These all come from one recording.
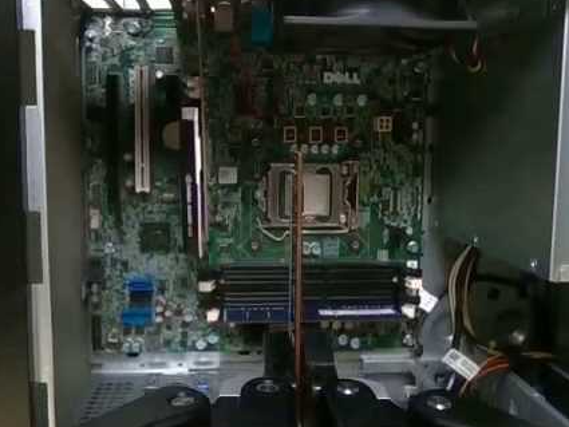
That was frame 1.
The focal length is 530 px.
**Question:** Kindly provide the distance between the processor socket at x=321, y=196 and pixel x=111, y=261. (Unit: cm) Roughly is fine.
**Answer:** About 16 centimetres.

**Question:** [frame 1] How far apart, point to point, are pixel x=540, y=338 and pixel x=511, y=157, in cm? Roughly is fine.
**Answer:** Close to 21 centimetres.

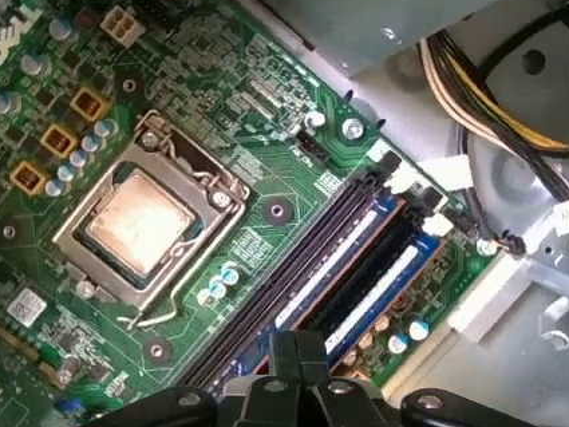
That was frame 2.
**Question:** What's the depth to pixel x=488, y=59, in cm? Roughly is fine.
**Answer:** Approximately 22 centimetres.

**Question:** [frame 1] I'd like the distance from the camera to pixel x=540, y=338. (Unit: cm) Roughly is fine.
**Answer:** It's 44 centimetres away.

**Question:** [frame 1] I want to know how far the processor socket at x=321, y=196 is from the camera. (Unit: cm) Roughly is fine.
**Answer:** About 38 centimetres from the camera.

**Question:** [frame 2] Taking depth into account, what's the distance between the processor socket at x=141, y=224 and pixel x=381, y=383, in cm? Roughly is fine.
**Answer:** 12 centimetres

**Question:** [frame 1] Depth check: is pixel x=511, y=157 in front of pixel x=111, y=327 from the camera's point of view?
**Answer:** yes

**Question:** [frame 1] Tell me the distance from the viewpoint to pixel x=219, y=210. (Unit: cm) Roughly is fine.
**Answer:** Around 38 centimetres.

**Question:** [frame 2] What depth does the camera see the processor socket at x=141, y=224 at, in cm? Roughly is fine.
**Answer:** About 20 centimetres.

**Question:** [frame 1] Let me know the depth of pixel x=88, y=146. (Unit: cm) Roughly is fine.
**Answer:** It's about 37 centimetres away.

